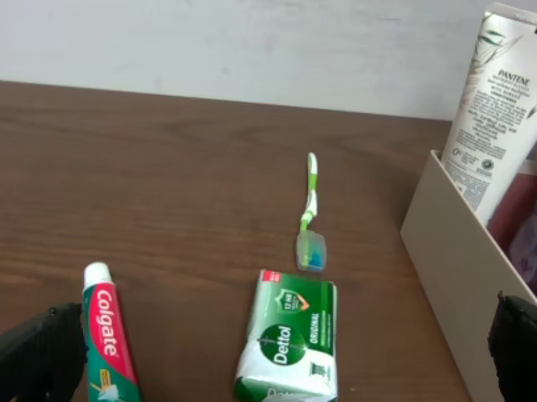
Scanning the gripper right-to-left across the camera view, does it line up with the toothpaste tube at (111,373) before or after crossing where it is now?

after

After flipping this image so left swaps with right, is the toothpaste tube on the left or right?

right

